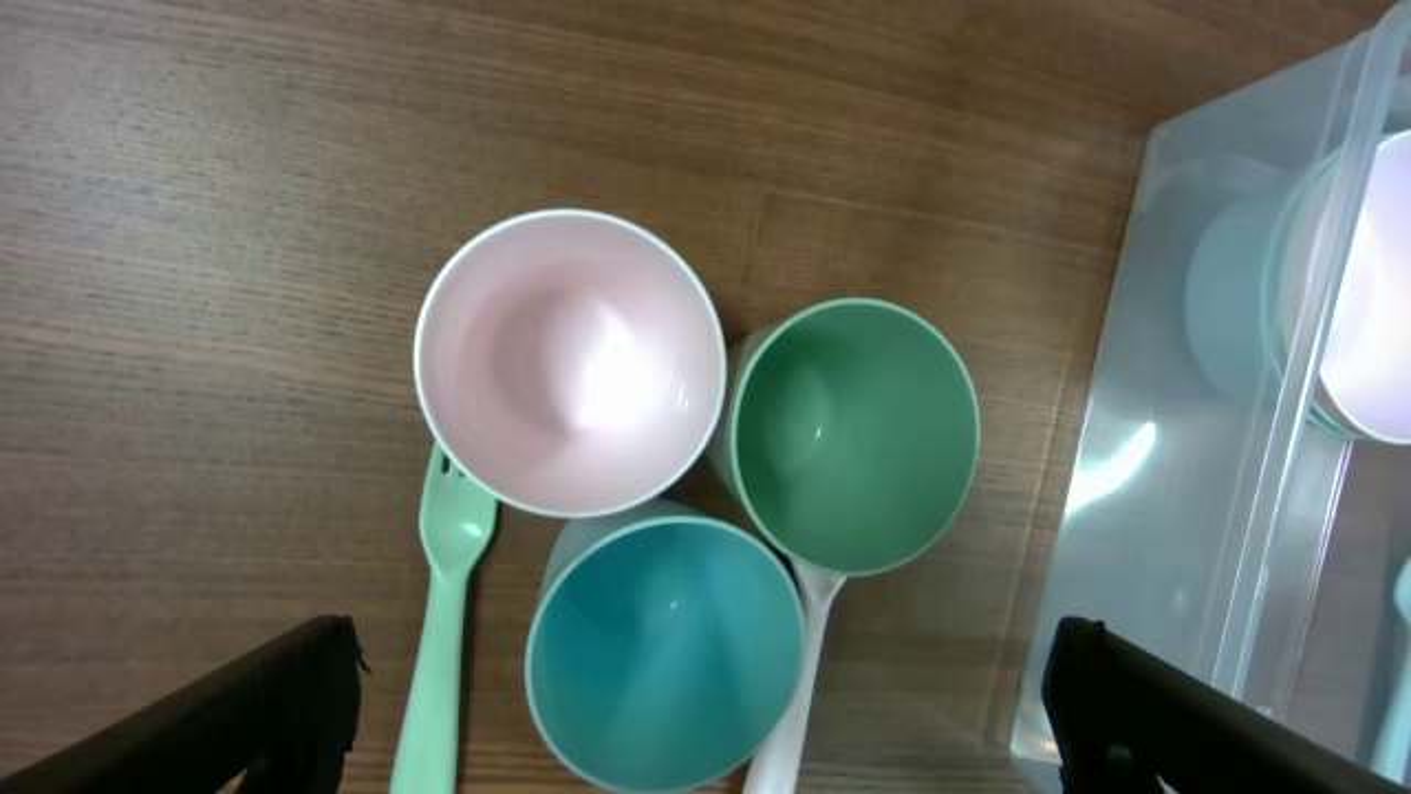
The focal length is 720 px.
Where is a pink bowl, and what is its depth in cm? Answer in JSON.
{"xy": [569, 342], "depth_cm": 25.5}
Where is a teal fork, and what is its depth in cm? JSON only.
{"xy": [457, 503], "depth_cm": 24.7}
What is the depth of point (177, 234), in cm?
22.5
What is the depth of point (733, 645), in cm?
23.0
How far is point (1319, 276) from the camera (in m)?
0.218
